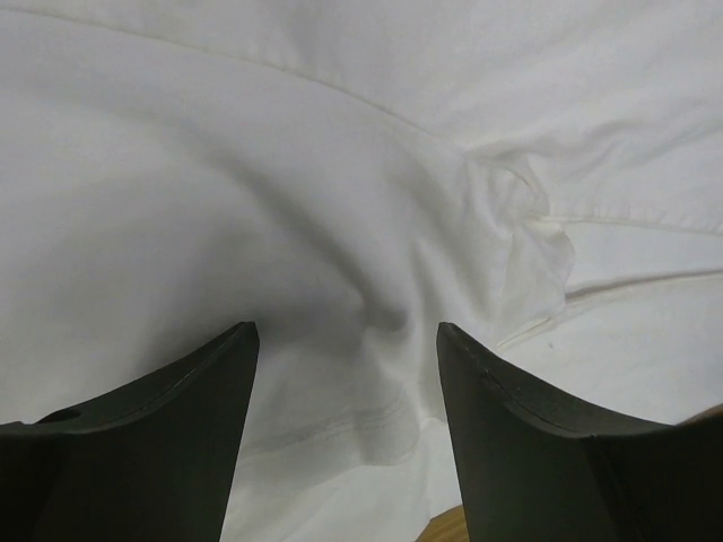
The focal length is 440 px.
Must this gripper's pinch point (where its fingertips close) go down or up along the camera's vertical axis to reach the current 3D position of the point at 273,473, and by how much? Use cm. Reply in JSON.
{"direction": "down", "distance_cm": 6.0}

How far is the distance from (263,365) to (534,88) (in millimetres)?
148

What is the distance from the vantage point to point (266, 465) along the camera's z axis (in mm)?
173

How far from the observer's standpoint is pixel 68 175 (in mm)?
121

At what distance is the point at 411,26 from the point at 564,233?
4.38 inches

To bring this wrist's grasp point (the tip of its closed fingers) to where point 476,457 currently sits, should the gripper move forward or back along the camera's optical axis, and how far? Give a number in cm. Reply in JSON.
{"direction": "back", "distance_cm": 4.9}

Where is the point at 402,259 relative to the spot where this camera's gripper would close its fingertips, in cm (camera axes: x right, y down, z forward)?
(2.1, -2.5, 1.9)

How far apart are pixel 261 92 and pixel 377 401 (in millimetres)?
124

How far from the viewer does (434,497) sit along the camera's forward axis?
21.8 centimetres

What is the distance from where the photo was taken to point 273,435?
0.555 ft

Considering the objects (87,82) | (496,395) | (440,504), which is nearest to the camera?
(496,395)

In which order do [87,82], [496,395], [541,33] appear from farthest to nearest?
[541,33]
[87,82]
[496,395]

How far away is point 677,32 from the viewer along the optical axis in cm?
19.2

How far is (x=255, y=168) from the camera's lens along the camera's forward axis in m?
0.141

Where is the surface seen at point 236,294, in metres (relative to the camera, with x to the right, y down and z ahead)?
(-0.043, 0.006, 0.150)

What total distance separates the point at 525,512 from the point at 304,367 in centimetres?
10.7

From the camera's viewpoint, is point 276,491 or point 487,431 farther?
point 276,491

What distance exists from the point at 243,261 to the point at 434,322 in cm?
8.1

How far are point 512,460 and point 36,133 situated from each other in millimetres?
138

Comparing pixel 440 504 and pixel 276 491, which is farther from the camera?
pixel 440 504

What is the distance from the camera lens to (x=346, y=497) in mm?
196

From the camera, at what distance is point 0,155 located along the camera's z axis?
11.4cm

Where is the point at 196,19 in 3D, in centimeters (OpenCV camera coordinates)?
(-4.7, -7.2, 12.2)

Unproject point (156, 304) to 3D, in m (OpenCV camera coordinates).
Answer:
(-0.067, 0.009, 0.142)

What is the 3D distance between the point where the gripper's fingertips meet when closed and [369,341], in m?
0.026

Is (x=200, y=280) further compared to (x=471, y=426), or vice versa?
(x=200, y=280)

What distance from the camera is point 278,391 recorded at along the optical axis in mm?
164
